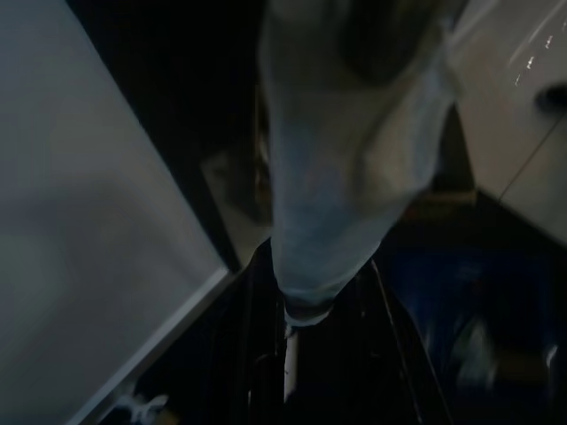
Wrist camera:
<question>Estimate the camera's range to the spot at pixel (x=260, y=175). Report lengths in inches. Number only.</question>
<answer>29.9</answer>
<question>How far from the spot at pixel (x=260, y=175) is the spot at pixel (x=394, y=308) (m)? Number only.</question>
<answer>0.698</answer>
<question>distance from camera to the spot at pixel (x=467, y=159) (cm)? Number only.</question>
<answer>75.4</answer>
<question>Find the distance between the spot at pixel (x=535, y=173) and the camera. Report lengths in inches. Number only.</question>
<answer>36.3</answer>
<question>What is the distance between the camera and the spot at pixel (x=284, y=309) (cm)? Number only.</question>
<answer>7.6</answer>
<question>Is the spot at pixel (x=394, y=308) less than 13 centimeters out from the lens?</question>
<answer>Yes.</answer>
